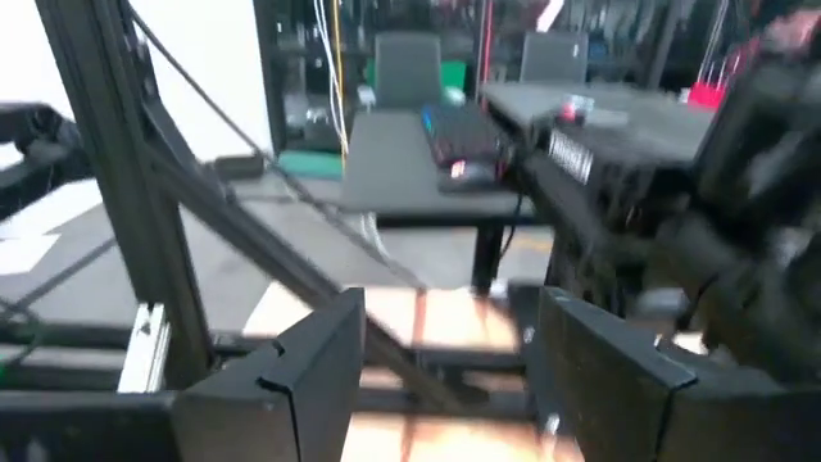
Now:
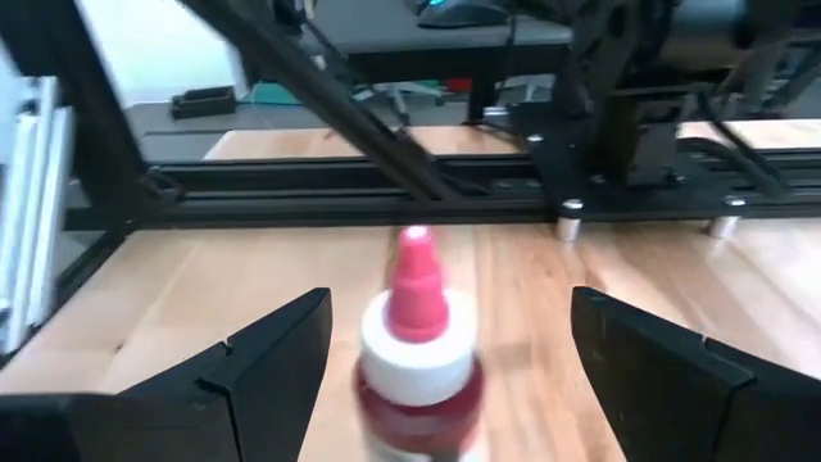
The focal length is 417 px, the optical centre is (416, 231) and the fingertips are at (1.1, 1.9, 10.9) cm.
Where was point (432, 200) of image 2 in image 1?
[436, 406]
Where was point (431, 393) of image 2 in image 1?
out of view
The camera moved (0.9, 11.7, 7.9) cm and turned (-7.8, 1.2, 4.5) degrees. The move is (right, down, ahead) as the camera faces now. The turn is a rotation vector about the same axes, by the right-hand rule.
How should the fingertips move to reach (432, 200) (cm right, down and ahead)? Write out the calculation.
In image 1: (436, 406)
Lens distortion: small
Corrected for the turn = (436, 406) rotated by (7.8, -1.2, -4.5) degrees = (437, 341)
Shift in y = 341 - 200 = 141 px
Pixels from centre = 341 - 231 = 110 px
Depth = (focal length × move down - pixels from centre × move ahead) / shift = (417 × 11.7 - 110 × 7.9) / 141 = (4878.9 - 869) / 141 = 4009.9 / 141 = 28.4 cm
Right of the camera = (x - centre x) × depth / focal length = (432 - 416) × 28.4 / 417 = 1.1 cm
Down from the camera = (y - centre y) × depth / focal length = (200 - 231) × 28.4 / 417 = -2.1 cm
Offset = (right, down, depth) - fingertips = (1.1, -2.1, 28.4) - (1.1, 1.9, 10.9) = (0.0, -4.0, 17.5) cm
Between the fingers? no
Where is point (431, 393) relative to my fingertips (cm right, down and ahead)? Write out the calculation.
In image 1: out of view, so can't triangulate
Depth ≈ 9.2 cm
Right of the camera = (x - centre x) × depth / focal length = (431 - 416) × 9.2 / 417 = 0.3 cm
Down from the camera = (y - centre y) × depth / focal length = (393 - 231) × 9.2 / 417 = 3.6 cm
Offset = (right, down, depth) - fingertips = (0.3, 3.6, 9.2) - (1.1, 1.9, 10.9) = (-0.8, 1.7, -1.7) cm
Between the fingers? maybe
